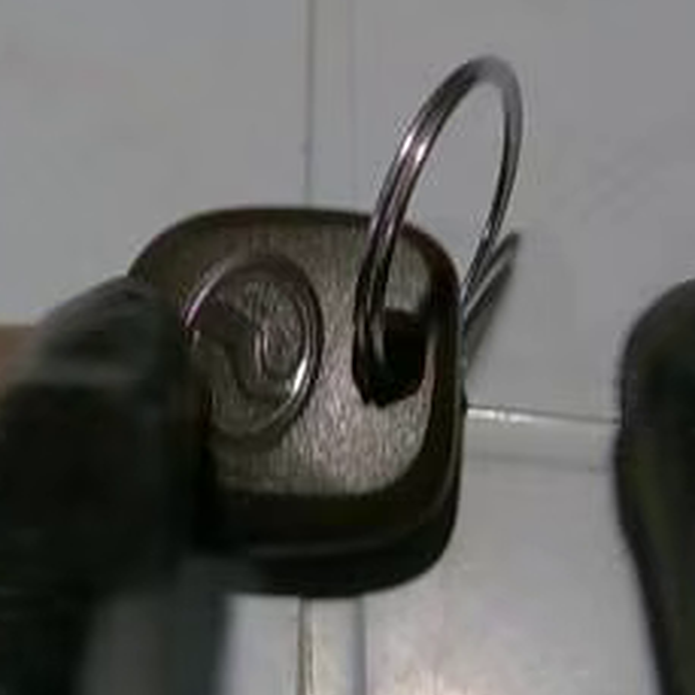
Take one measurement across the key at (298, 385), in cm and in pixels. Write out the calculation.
Actual span ≈ 3.8 cm
Opposite edges: (293, 212), (305, 594)
Apparent span = sqrt((305 - 293)^2 + (594 - 212)^2) = 382 px
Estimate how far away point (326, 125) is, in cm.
14.2
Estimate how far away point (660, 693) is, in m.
0.100
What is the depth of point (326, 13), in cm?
15.4
